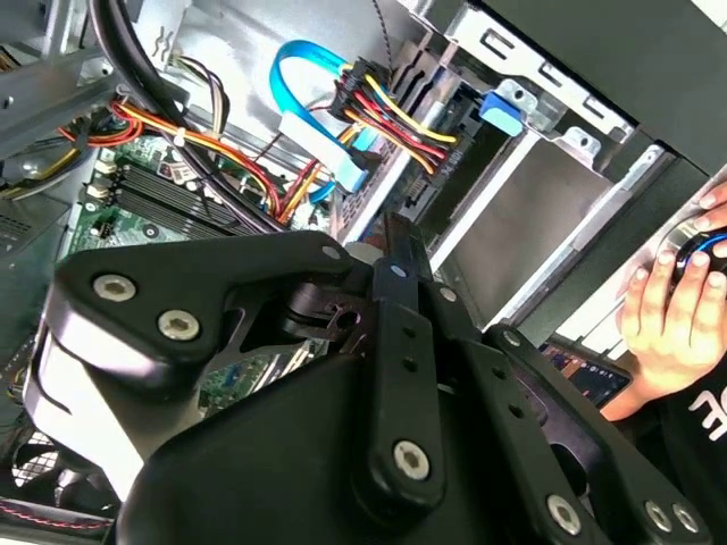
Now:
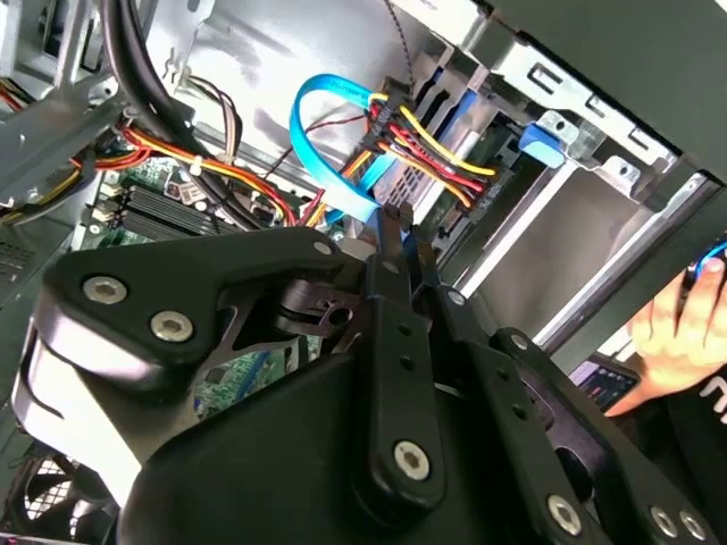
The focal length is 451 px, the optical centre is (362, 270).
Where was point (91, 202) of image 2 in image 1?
[88, 181]
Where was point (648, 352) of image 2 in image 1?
[638, 349]
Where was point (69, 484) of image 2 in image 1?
[57, 455]
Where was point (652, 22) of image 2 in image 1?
out of view
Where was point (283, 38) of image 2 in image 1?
[275, 24]
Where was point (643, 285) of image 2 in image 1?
[606, 257]
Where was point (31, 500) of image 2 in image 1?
[19, 468]
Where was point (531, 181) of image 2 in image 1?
[494, 150]
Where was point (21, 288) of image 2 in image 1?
[14, 258]
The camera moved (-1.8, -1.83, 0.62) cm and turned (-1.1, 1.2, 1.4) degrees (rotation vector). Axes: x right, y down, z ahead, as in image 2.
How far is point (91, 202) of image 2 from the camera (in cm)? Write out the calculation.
In image 1: (88, 181)
Lens distortion: small
Without the rotation = (88, 181) rotated by (1.1, -1.2, -1.4) degrees = (72, 178)
Shift in y = 178 - 202 = -24 px
Pixels from centre = 178 - 270 = -92 px
Depth = (focal length * move down - pixels from centre * move ahead) / shift = (451 * (-1.83) - (-92) * 0.62) / (-24) = (-825.33 - (-57.04)) / (-24) = -768.29 / (-24) = 32.0 cm
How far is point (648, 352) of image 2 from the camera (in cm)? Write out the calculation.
In image 1: (638, 349)
Lens distortion: small
Without the rotation = (638, 349) rotated by (1.1, -1.2, -1.4) degrees = (626, 333)
Shift in x = 626 - 648 = -22 px
Pixels from centre = 626 - 362 = 264 px
Depth = (focal length * move right - pixels from centre * move ahead) / shift = (451 * (-1.8) - 264 * 0.62) / (-22) = (-811.8 - 163.68) / (-22) = -975.48 / (-22) = 44.3 cm
